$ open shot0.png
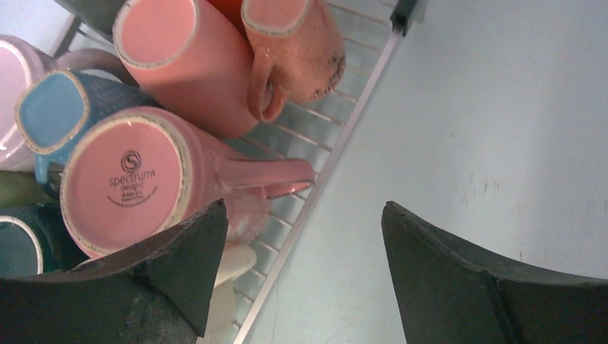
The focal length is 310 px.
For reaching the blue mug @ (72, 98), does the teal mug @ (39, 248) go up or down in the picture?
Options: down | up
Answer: up
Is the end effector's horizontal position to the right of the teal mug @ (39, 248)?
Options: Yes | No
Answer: Yes
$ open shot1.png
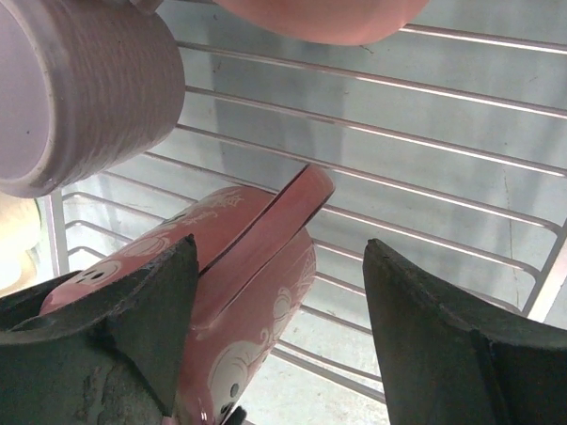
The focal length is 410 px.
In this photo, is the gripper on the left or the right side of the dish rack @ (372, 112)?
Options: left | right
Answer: left
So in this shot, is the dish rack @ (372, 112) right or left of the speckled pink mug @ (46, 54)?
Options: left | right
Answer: right
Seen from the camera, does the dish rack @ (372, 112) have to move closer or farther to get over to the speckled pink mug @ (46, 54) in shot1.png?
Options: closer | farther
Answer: closer
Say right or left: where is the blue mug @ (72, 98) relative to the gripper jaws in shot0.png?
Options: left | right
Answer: left
